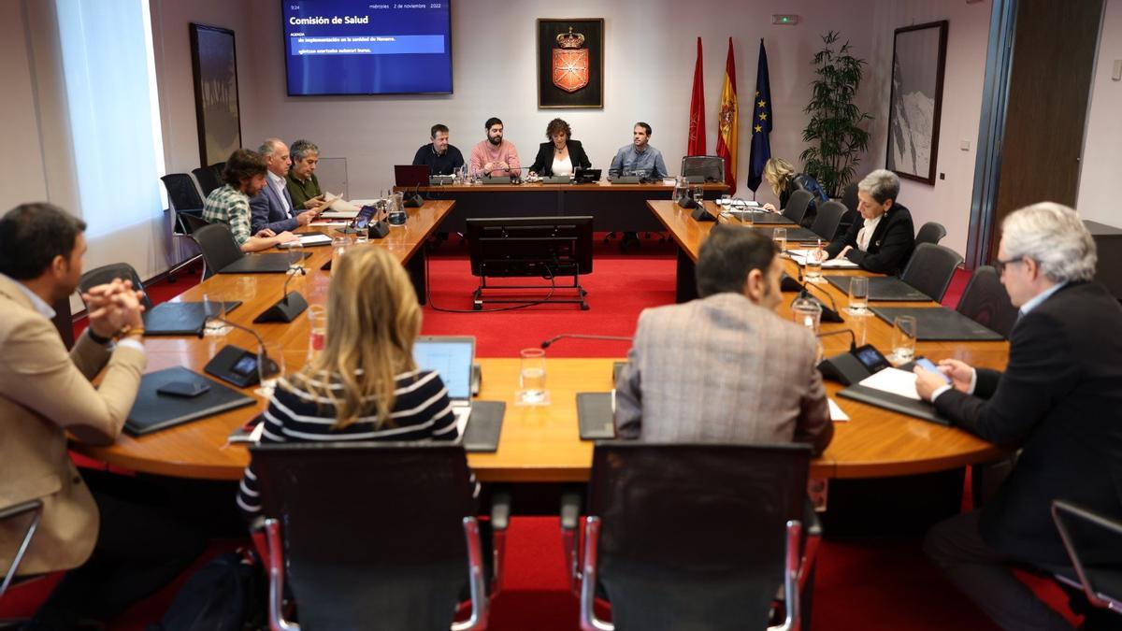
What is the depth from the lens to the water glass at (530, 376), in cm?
262.3
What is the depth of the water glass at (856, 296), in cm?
348.0
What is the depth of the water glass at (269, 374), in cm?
264.6
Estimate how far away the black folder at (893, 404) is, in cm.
252.1
